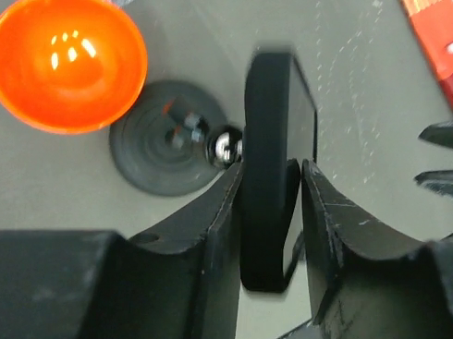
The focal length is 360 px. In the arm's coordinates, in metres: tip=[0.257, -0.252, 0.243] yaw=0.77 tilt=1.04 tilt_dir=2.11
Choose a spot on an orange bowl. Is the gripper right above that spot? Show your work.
Orange bowl: pixel (66, 54)
Where the gripper would land: (194, 169)
Gap right in the picture ≈ -0.114 m
Gap up in the picture ≈ 0.095 m
Picture right, in the arm's axes = (cos(yaw), sin(yaw)) = (cos(0.77), sin(0.77)) = (0.718, 0.696)
Picture up, in the arm's axes = (-sin(yaw), cos(yaw)) = (-0.696, 0.718)
Move = gap right × picture right + gap up × picture up = -0.114 × (0.718, 0.696) + 0.095 × (-0.696, 0.718) = (-0.148, -0.011) m
Target = tip + move = (0.257, -0.252) + (-0.148, -0.011) = (0.109, -0.263) m
Length of the move = √((-0.148)² + (-0.011)²) = 0.148 m
Lined up (within 0.02 m)? 0.148 ≥ 0.02, so no
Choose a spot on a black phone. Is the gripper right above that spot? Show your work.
Black phone: pixel (281, 114)
Where the gripper would land: (194, 169)
Gap right in the picture ≈ -0.012 m, ignoring height (the point only appears right of the landing spot because of the viewpoint)
Gap up in the picture ≈ 0.018 m
Picture right, in the arm's axes = (cos(yaw), sin(yaw)) = (cos(0.77), sin(0.77)) = (0.718, 0.696)
Picture up, in the arm's axes = (-sin(yaw), cos(yaw)) = (-0.696, 0.718)
Move = gap right × picture right + gap up × picture up = -0.012 × (0.718, 0.696) + 0.018 × (-0.696, 0.718) = (-0.021, 0.005) m
Target = tip + move = (0.257, -0.252) + (-0.021, 0.005) = (0.236, -0.247) m
Length of the move = √((-0.021)² + 0.005²) = 0.022 m
Lined up (within 0.02 m)? 0.022 ≥ 0.02, so no
